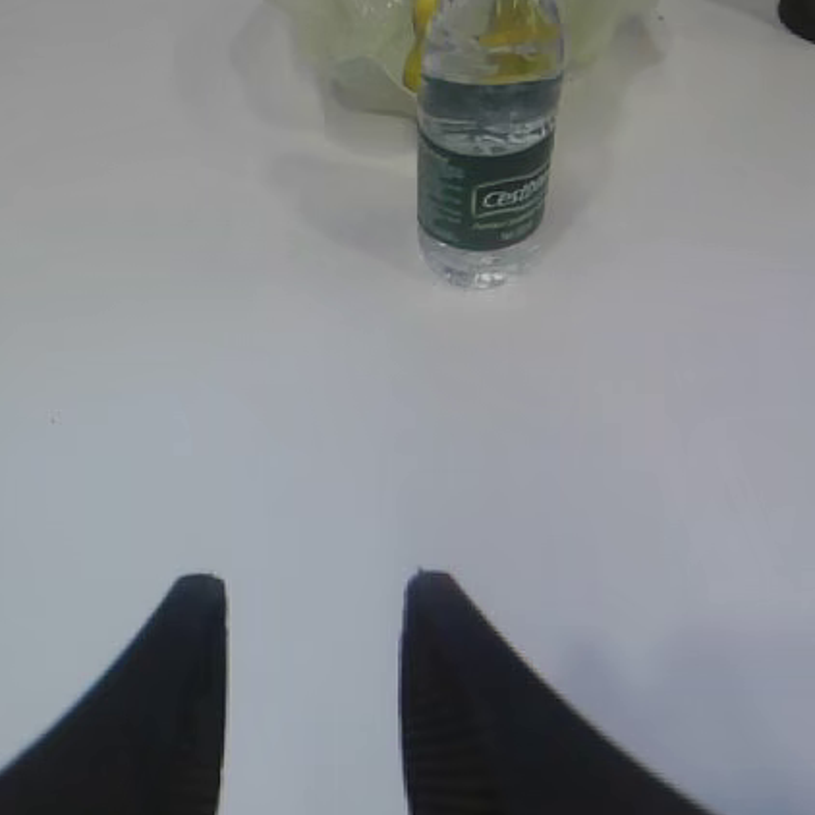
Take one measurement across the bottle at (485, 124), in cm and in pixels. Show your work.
Actual span ~ 5.0 cm
Edges: (420, 124), (553, 124)
Apparent span = 553 - 420 = 133 px
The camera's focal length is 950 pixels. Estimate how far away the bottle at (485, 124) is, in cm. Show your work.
Depth = focal length * actual span / apparent span = 950 * 5.0 / 133 = 35.7 cm
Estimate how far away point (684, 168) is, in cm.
46.3
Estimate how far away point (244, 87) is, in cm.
54.6
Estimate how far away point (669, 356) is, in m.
0.395
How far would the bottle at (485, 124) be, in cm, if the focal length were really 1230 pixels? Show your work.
Depth = focal length * actual span / apparent span = 1230 * 5.0 / 133 = 46.2 cm
